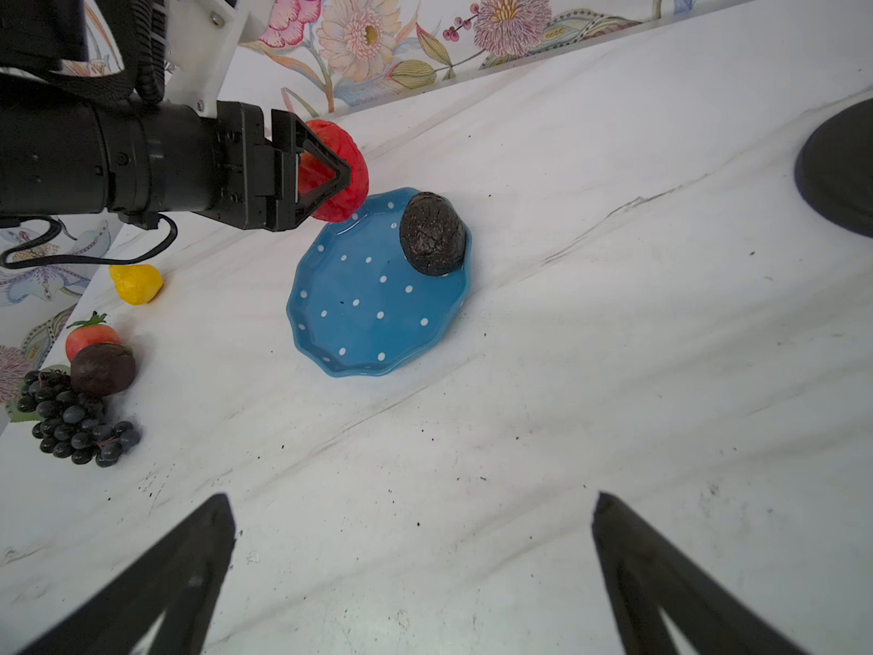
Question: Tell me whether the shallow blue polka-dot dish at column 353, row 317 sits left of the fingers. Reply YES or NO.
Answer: YES

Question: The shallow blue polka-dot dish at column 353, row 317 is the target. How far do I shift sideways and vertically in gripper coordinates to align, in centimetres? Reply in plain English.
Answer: You'd move 6.0 centimeters left and 7.6 centimeters down.

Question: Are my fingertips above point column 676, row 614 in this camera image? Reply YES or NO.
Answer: YES.

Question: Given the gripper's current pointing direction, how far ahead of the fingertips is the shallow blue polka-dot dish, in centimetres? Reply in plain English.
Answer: Close to 25.8 centimeters.

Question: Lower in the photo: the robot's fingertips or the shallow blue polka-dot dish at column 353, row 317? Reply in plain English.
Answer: In the photo, the robot's fingertips appear lower than the shallow blue polka-dot dish at column 353, row 317.

